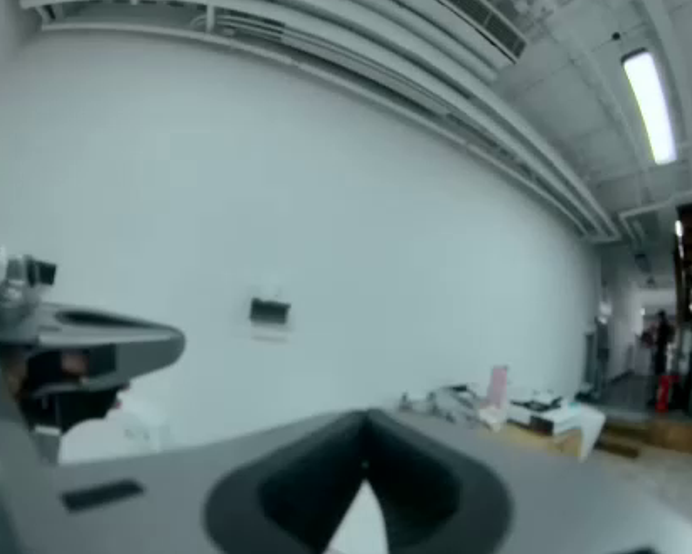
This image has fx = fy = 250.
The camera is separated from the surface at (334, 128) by 4.7 feet.
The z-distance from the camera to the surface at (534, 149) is 5.4 feet.
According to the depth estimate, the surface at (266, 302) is 3.6 feet from the camera.
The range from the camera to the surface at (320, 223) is 4.4 feet.
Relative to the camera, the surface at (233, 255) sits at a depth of 3.8 feet.
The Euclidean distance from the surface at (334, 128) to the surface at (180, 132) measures 2.8 feet.
